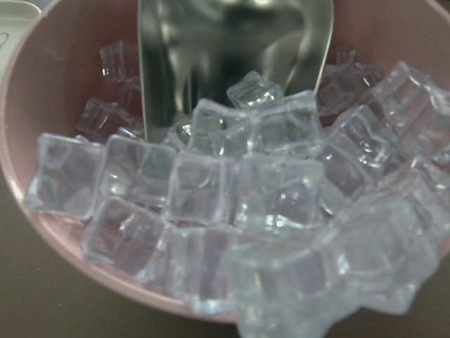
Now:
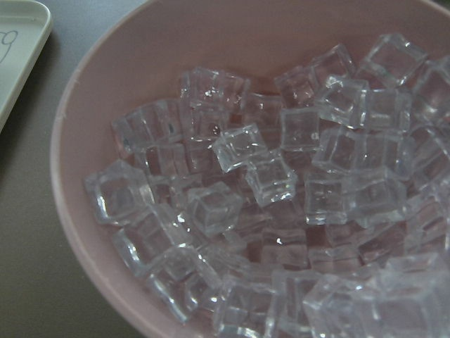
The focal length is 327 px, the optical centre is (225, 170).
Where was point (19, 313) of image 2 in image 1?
out of view
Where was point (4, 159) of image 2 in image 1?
out of view
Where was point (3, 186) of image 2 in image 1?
out of view
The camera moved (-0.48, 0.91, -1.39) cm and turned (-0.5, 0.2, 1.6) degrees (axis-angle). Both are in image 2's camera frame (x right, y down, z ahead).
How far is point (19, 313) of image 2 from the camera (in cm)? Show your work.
Same point in image 1: out of view, so can't triangulate
Depth by eye ≈ 19.0 cm
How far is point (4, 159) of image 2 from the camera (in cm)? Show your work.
Same point in image 1: out of view, so can't triangulate
Depth by eye ≈ 23.9 cm
